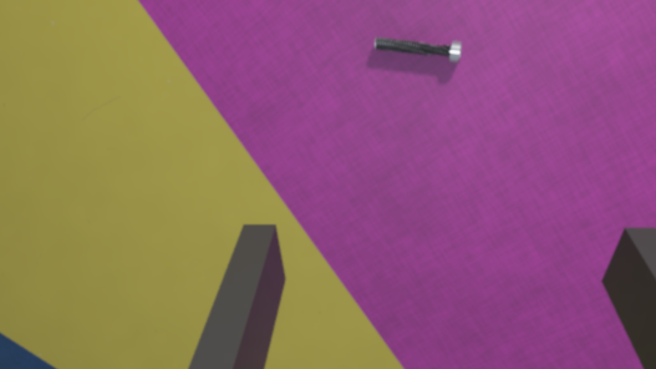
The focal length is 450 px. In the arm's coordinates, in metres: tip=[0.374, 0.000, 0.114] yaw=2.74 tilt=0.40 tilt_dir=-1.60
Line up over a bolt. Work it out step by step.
Bolt: pixel (420, 47)
Where the gripper would land: (454, 146)
Error right in the picture ≈ -0.022 m
Error up in the picture ≈ 0.058 m
Picture right, in the arm's axes = (cos(yaw), sin(yaw)) = (cos(2.74), sin(2.74)) = (-0.920, 0.391)
Picture up, in the arm's axes = (-sin(yaw), cos(yaw)) = (-0.391, -0.920)
Move = error right · picture right + error up · picture up = -0.022 · (-0.920, 0.391) + 0.058 · (-0.391, -0.920) = (-0.002, -0.062) m
New position = tip + move = (0.374, 0.000) + (-0.002, -0.062) = (0.372, -0.062) m
Distance to move = √((-0.002)² + (-0.062)²) = 0.062 m
Lined up before the move (within 0.02 m)? 0.062 ≥ 0.02, so no
